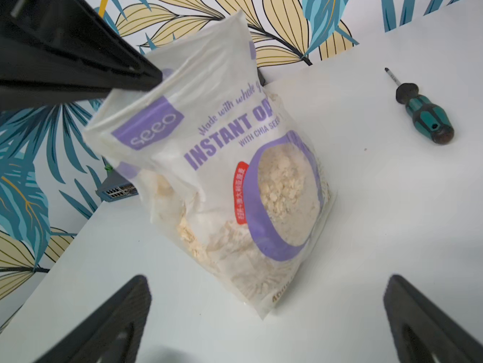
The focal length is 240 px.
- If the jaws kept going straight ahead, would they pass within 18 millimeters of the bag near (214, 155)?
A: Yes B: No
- B: No
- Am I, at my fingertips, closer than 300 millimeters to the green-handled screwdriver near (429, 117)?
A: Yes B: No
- A: Yes
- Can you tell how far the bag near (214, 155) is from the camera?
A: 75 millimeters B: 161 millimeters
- B: 161 millimeters
